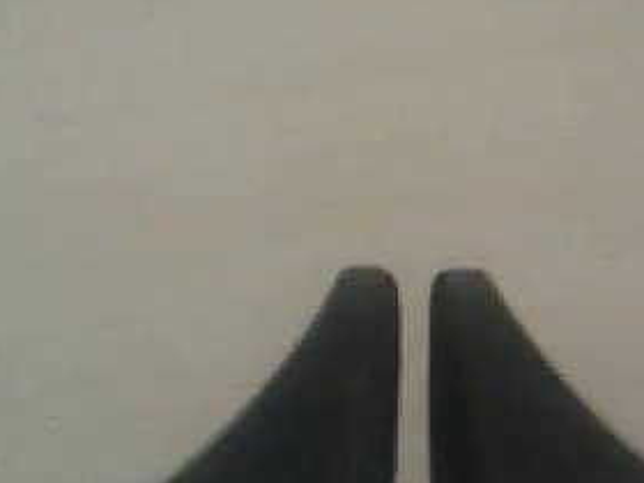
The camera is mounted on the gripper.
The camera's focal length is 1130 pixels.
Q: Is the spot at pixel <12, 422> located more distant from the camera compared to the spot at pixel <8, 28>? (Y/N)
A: N.
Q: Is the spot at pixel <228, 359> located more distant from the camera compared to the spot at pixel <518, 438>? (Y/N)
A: Y.
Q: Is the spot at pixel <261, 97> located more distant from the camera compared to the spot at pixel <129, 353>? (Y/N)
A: Y.
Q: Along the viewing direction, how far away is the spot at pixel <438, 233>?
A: It's about 40.9 cm away.
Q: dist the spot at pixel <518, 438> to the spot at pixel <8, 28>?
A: About 61.4 cm apart.
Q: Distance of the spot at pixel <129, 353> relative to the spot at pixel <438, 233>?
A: Approximately 11.5 cm.
